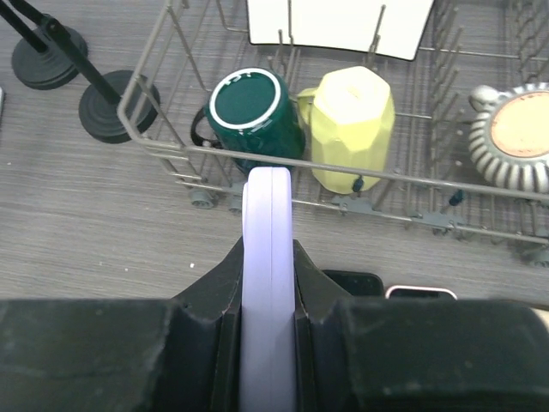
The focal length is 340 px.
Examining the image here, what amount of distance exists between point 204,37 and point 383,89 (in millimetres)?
337

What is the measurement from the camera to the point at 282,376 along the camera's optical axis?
0.253ft

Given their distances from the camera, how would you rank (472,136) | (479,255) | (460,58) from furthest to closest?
(460,58)
(479,255)
(472,136)

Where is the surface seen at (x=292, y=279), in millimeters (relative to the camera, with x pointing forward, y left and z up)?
(89, -5, -19)

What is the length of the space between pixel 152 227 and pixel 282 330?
14.37 inches

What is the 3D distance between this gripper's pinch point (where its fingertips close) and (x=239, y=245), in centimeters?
2.5

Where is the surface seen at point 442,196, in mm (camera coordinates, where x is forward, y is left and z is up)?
(393, -196, 11)

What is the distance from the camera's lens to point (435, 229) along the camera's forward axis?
384 mm

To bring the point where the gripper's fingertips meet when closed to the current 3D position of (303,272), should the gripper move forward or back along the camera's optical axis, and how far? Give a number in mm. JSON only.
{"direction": "back", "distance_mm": 50}

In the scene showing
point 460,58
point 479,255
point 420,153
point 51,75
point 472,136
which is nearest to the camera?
point 472,136

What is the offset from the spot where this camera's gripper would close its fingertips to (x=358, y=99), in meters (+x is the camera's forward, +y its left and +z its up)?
(0.124, -0.070, 0.104)

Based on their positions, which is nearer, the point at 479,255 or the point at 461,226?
the point at 461,226

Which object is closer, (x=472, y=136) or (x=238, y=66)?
(x=472, y=136)

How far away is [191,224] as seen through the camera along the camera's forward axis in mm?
409

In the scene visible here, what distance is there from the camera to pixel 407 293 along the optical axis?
35.5 cm

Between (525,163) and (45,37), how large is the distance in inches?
25.10

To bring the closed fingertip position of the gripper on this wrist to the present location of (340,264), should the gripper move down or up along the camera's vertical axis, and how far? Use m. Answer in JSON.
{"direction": "down", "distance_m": 0.049}

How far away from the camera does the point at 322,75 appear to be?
0.458 m

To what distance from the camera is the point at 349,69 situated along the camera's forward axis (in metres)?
0.287

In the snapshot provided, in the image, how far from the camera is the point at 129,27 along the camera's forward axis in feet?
1.703

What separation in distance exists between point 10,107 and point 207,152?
1.368 ft

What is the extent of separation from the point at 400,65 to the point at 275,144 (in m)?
0.252

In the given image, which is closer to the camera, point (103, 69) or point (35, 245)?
point (35, 245)

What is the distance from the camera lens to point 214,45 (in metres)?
0.494

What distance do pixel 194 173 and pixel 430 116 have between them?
30.8 cm

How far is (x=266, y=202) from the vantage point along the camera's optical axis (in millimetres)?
97

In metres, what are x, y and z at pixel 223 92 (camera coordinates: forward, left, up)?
(0.321, 0.050, 0.109)
